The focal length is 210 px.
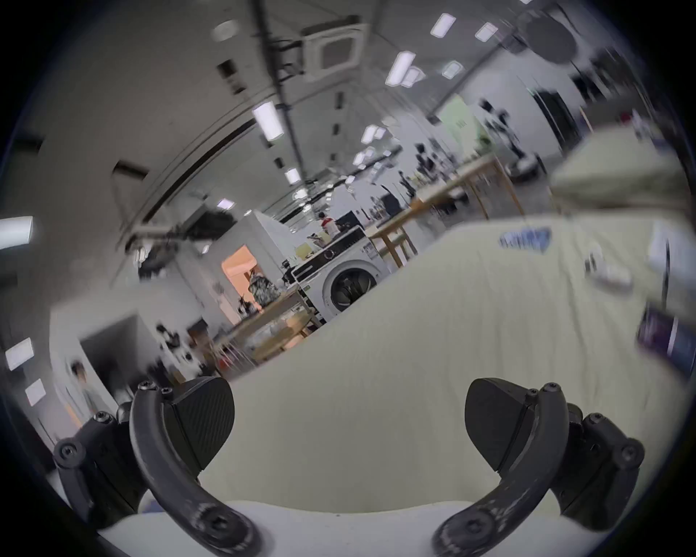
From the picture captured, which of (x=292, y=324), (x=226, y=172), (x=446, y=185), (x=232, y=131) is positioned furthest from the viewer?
(x=226, y=172)

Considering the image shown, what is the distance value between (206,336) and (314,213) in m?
6.454

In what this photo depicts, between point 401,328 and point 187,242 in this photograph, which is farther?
point 187,242

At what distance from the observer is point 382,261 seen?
1450 mm

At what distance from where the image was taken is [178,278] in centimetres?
492.6

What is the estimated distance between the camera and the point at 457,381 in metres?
0.295

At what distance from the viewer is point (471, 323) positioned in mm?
391

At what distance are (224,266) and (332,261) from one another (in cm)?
606.1

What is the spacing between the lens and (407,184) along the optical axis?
5976 mm

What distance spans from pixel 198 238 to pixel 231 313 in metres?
2.440

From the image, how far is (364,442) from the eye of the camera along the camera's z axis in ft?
0.914

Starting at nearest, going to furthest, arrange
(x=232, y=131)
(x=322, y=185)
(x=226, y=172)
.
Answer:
1. (x=232, y=131)
2. (x=226, y=172)
3. (x=322, y=185)

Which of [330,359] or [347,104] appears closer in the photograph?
[330,359]

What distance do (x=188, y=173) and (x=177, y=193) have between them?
3063 millimetres

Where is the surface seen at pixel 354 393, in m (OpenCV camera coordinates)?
(0.015, 0.255, 0.413)

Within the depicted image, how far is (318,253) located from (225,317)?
17.630 feet

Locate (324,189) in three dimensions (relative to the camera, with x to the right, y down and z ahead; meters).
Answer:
(-1.017, -3.855, 8.362)

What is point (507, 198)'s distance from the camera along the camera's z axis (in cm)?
246.3

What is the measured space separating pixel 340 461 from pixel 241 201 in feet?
32.199

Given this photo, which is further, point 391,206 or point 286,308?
point 391,206

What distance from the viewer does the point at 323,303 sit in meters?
1.442

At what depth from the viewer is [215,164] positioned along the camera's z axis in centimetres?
501.7

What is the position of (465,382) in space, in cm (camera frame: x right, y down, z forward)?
(19.7, 17.4, 28.1)
